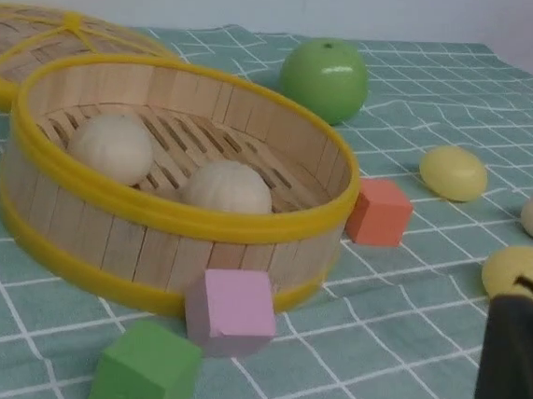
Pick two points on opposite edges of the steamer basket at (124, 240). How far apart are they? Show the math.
Physical span ≈ 19.2 cm
Opposite edges: (8, 145), (341, 232)
Apparent span = sqrt((341 - 8)^2 + (232 - 145)^2) = 344 px
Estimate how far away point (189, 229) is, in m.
0.417
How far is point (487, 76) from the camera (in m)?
1.049
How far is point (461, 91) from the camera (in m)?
0.959
